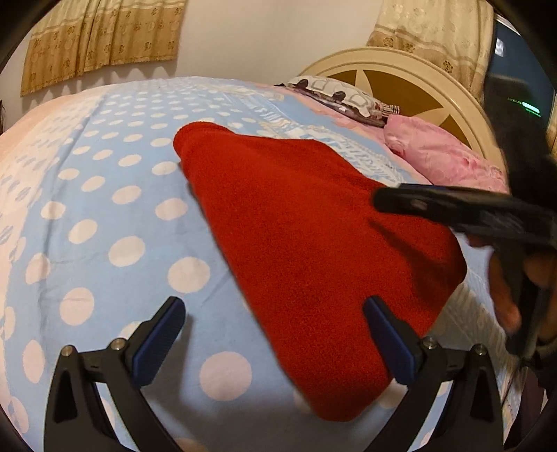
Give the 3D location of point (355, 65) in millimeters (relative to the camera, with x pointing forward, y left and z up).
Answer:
(975, -542, 1126)

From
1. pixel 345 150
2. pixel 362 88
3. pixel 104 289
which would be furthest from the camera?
pixel 362 88

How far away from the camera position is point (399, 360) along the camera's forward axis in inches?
2.63

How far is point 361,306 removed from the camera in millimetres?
111

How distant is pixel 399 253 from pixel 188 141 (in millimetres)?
219

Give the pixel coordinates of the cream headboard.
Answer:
(400,59)

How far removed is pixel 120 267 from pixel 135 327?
0.049 meters

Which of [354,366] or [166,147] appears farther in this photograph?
[166,147]

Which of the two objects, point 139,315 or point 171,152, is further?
point 171,152

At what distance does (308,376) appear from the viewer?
0.094m

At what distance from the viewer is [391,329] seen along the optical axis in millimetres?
79

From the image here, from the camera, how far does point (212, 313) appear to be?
4.99 inches

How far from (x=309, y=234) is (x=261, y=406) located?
11.1 centimetres

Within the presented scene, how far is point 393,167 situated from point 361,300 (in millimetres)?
511

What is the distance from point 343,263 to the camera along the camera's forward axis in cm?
12.7

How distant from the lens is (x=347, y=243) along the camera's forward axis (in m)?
0.139

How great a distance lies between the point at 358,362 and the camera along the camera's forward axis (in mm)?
90

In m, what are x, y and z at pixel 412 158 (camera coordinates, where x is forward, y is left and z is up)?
(0.546, -0.454, 0.258)
